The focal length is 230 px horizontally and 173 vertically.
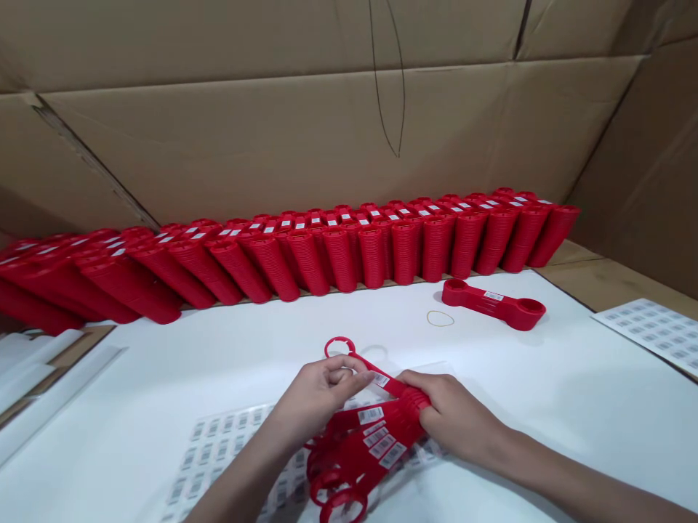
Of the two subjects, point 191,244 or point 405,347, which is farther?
point 191,244

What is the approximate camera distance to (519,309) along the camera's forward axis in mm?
320

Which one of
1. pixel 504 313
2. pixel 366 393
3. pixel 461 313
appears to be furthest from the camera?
pixel 461 313

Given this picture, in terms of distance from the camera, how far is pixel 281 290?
48.1 cm

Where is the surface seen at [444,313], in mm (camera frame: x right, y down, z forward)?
(168, 122, 397)

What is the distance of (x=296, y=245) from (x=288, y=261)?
2.31 inches

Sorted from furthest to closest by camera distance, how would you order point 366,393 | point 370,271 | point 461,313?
point 370,271, point 461,313, point 366,393

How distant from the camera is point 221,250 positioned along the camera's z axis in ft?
1.279

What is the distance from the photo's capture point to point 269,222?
479mm

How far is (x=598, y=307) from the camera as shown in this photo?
13.93 inches

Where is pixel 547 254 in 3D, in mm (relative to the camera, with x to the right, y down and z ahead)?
(397, -18, 429)

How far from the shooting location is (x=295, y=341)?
41.0 centimetres

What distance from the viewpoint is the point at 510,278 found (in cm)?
45.2

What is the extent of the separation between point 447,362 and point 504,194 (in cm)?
46.0

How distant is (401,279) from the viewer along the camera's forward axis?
0.477m

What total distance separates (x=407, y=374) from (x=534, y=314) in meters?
0.222

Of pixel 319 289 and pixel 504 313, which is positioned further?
pixel 319 289

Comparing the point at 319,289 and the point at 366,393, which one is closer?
the point at 366,393

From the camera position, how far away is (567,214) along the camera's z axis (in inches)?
14.55

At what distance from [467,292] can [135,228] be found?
2.163 ft

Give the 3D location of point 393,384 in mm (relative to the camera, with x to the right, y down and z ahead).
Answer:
(50, 182, 258)

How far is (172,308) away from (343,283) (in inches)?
13.17

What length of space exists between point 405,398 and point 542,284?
38.8 cm
